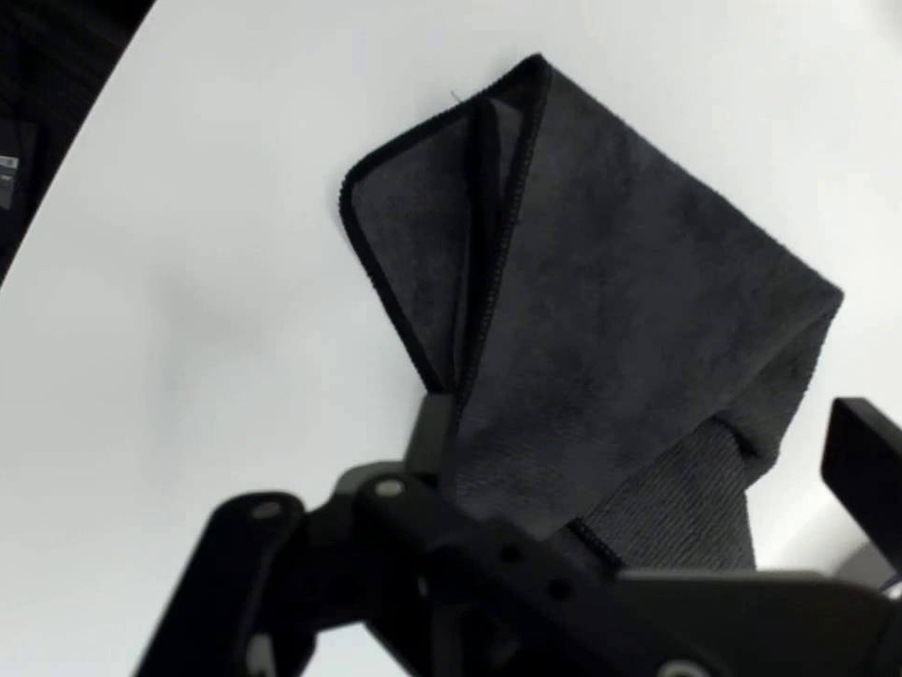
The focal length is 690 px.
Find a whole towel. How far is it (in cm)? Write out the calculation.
Position in the image: (612, 316)
Edges: (353, 168), (756, 479)
Size in pixels = √((756 − 353)² + (479 − 168)²) = 509 px
Actual size ≈ 21.3 cm
Depth = focal length × actual size / size in pixels = 690 × 21.3 / 509 = 28.9 cm
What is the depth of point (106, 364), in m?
0.305
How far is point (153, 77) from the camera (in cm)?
30.1
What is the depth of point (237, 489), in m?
0.303
